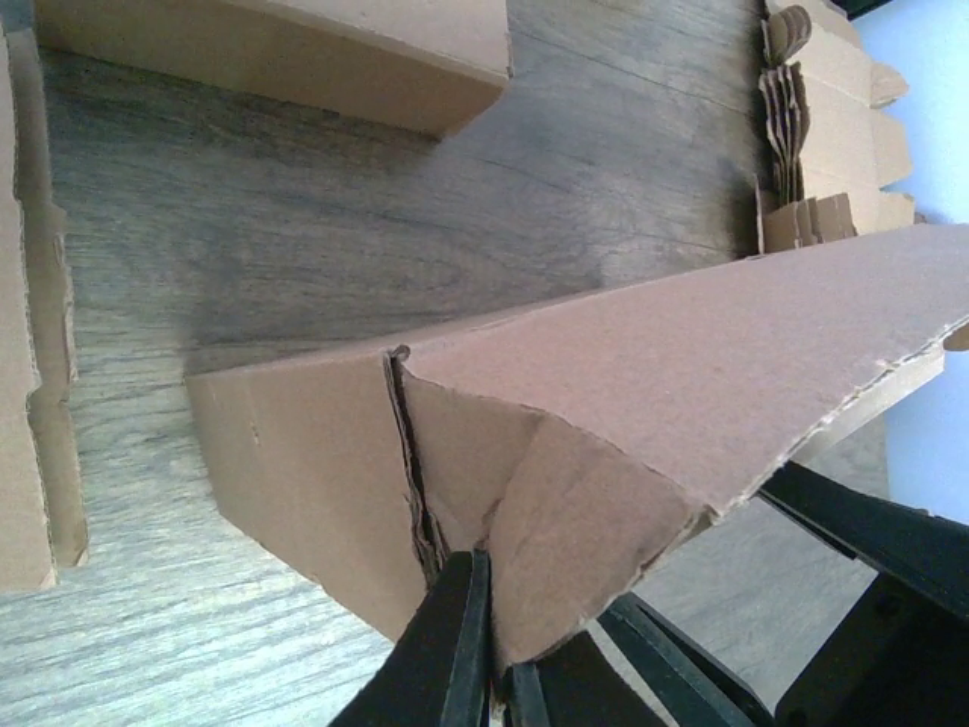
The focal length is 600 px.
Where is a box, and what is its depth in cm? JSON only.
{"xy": [41, 514], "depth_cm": 17.3}
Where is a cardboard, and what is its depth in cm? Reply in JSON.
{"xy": [583, 432], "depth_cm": 7.1}
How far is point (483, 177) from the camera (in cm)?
34.3
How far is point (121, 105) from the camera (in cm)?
23.7
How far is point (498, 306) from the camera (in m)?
0.34
